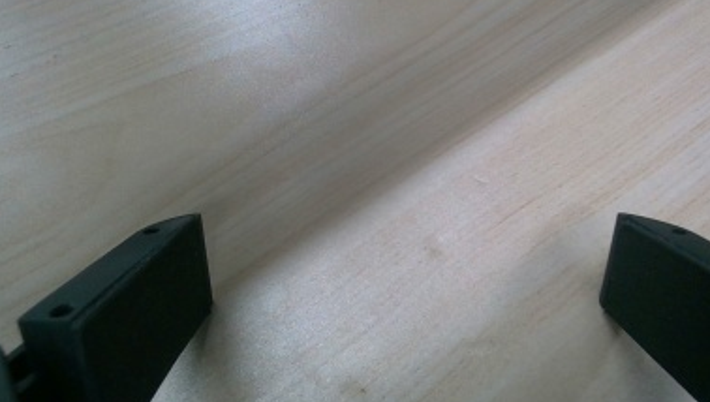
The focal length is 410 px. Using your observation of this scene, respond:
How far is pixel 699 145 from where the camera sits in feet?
0.454

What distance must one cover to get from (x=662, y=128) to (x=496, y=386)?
0.352 feet

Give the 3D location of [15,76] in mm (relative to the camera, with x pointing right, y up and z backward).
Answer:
(-124, 46, -151)

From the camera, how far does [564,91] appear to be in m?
0.148

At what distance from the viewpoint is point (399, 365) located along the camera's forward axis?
11.3 centimetres

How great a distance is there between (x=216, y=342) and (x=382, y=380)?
0.046m

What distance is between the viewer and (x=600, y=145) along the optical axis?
13.9cm

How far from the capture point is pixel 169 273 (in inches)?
3.10

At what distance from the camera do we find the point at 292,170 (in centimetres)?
13.6

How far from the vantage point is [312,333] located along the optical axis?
0.382 feet

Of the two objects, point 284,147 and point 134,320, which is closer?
point 134,320

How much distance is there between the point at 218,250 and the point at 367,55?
0.293 feet

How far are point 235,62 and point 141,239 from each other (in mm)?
95

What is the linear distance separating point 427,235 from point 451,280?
1.6 cm

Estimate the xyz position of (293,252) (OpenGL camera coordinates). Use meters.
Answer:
(-0.019, -0.016, -0.125)

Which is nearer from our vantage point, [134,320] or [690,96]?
[134,320]

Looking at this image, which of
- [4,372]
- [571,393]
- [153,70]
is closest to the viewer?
[4,372]

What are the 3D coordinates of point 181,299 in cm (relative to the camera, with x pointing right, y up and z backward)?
(-3.5, -2.0, -8.3)

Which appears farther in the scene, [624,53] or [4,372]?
[624,53]

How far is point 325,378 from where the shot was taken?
0.112 metres

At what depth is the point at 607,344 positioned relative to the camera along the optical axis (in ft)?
0.375

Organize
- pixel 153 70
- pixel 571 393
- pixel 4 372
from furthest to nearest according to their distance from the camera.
pixel 153 70 → pixel 571 393 → pixel 4 372

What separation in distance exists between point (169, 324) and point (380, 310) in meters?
0.059
